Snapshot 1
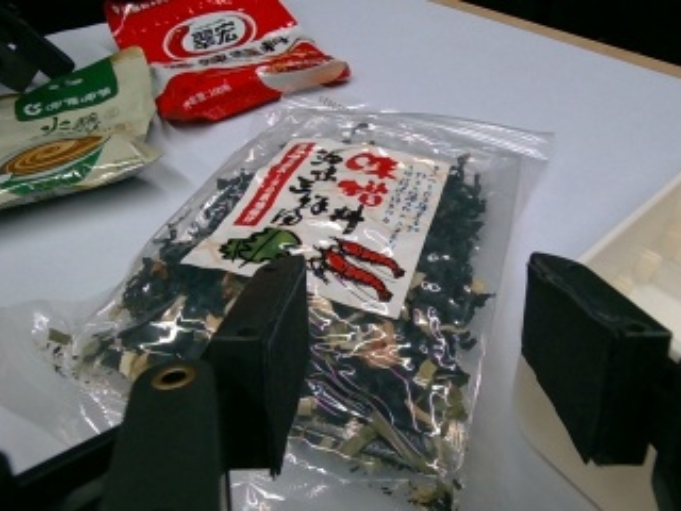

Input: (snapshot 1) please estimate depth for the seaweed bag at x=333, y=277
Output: 19.8 cm
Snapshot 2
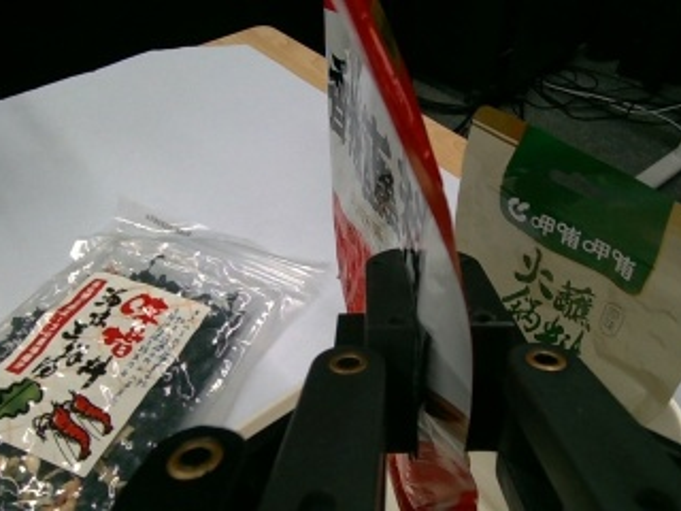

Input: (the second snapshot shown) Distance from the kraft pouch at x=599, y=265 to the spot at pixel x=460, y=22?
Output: 157.1 cm
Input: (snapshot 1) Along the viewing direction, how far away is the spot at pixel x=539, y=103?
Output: 34.2 cm
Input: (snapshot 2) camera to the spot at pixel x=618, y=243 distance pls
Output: 16.8 cm
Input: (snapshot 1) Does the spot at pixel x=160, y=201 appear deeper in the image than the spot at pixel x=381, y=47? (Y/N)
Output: N
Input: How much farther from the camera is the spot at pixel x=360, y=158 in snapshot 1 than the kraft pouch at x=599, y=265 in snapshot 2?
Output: 8.7 cm
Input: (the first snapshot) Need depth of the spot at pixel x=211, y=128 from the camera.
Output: 34.1 cm
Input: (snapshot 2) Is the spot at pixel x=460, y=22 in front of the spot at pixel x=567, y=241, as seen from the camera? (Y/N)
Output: N
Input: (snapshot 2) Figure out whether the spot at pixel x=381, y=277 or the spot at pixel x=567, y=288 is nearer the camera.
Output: the spot at pixel x=381, y=277
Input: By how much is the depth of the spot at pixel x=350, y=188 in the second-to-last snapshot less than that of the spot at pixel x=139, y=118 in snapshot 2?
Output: 28.1 cm
